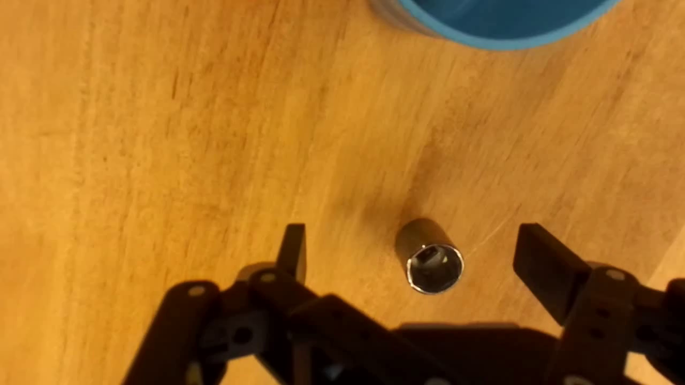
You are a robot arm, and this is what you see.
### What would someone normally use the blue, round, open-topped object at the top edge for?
Holding things, like a cup or bowl

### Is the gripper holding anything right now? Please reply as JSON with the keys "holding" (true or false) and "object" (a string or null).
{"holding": false, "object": null}

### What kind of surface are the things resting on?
A light brown wooden surface

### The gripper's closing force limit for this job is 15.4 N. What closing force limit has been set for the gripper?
15.4 N

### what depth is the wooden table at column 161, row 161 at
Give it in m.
0.184 m

